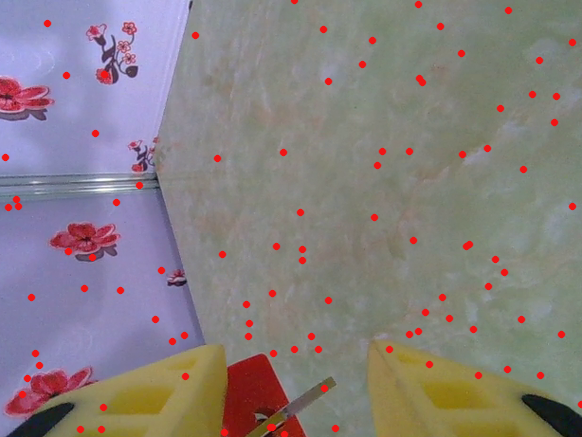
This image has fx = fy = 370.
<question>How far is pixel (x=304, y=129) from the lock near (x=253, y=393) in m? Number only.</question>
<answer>0.269</answer>
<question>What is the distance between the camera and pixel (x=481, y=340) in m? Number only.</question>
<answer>0.220</answer>
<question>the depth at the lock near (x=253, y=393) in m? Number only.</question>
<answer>0.108</answer>
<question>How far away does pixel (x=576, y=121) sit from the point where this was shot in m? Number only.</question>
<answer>0.171</answer>
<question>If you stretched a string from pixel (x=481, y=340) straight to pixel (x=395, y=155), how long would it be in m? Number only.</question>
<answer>0.130</answer>
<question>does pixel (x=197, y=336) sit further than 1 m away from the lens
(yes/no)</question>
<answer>no</answer>
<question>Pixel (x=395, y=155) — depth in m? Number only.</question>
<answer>0.259</answer>
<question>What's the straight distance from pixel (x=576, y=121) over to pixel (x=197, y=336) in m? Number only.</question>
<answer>0.678</answer>
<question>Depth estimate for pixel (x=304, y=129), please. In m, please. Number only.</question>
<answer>0.340</answer>
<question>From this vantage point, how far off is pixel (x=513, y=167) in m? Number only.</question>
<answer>0.195</answer>
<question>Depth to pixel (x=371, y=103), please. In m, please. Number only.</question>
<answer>0.272</answer>
